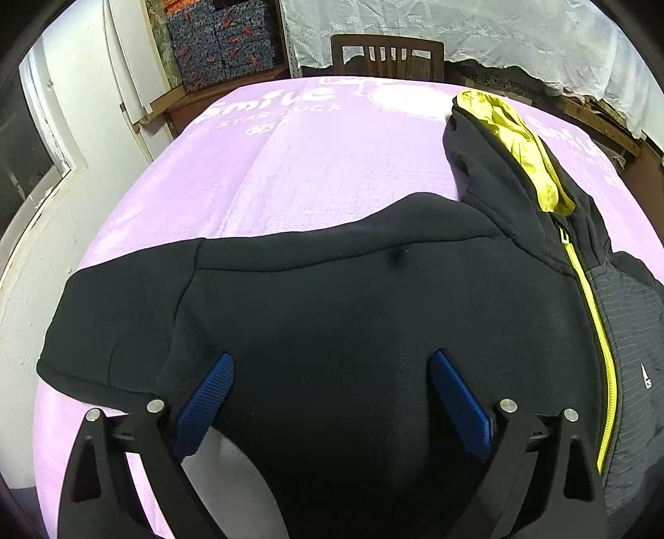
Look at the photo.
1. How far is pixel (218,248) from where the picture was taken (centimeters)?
14.6
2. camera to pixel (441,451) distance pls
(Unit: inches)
3.3
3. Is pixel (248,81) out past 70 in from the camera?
No.
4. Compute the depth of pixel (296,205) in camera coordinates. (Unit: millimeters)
185
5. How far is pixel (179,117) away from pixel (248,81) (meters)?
0.393
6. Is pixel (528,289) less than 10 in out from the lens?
Yes.
